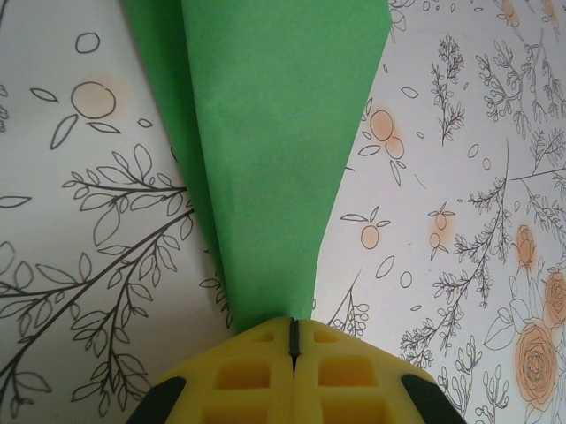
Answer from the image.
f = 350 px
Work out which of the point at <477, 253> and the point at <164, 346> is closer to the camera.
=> the point at <164, 346>
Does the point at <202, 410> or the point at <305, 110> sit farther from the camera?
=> the point at <305, 110>
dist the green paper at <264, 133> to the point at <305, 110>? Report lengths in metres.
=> 0.016 metres
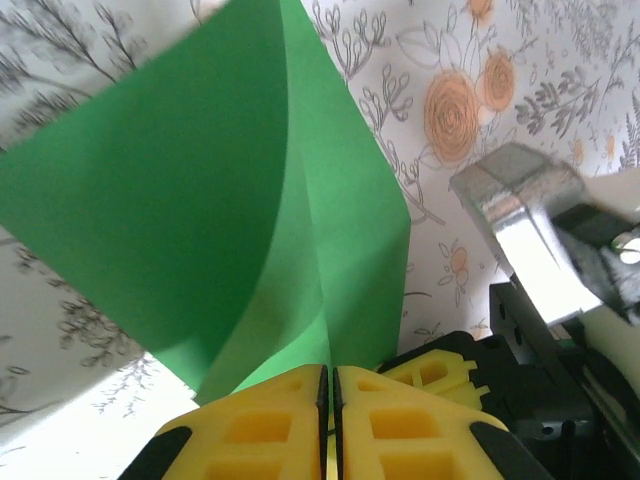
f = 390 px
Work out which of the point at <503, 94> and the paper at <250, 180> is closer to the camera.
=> the paper at <250, 180>
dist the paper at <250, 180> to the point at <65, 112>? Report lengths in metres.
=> 0.046 metres
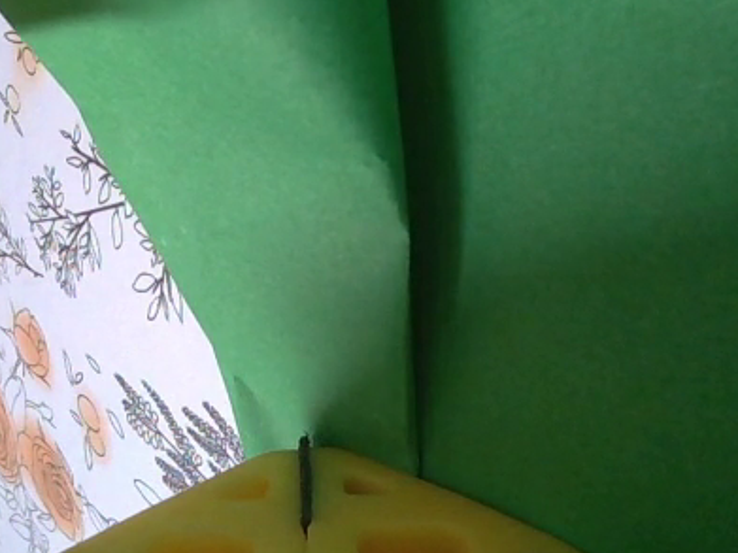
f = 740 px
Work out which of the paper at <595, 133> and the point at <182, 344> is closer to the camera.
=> the paper at <595, 133>
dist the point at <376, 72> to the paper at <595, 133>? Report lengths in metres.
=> 0.018 metres
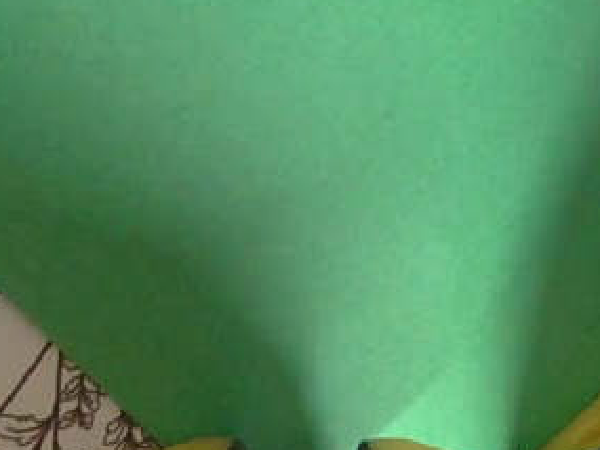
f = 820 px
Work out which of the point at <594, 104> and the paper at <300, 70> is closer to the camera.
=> the paper at <300, 70>
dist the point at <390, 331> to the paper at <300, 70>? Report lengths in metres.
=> 0.036 metres
